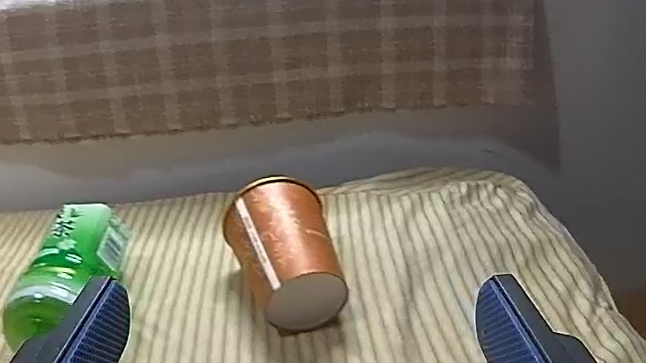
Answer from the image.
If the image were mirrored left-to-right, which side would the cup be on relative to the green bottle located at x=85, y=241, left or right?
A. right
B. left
B. left
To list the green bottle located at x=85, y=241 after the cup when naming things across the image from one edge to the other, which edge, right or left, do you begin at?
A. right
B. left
A. right
